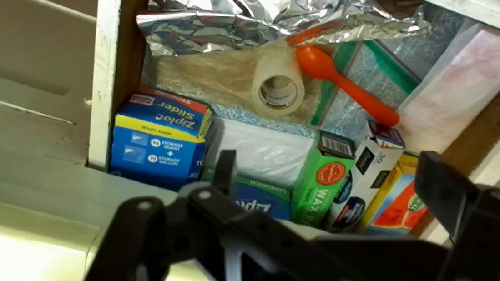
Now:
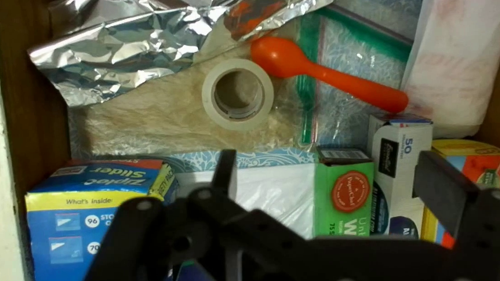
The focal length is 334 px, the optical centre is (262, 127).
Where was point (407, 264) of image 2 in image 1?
on the gripper
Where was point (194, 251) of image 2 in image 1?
on the gripper
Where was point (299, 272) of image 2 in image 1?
on the gripper
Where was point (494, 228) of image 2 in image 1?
on the gripper
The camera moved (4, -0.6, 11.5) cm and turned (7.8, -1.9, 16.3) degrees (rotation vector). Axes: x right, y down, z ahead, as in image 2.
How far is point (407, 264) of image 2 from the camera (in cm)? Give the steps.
Match in image 1: it moves with the camera, so can't triangulate
Depth by eye ~ 8.6 cm
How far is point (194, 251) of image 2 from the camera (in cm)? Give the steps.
Match in image 1: it moves with the camera, so can't triangulate
Depth by eye ~ 11.6 cm
